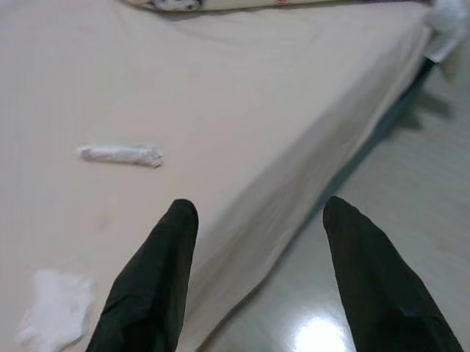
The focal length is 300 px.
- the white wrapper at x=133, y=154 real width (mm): 30
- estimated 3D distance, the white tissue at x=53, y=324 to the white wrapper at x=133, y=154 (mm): 240
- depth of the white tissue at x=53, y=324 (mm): 349
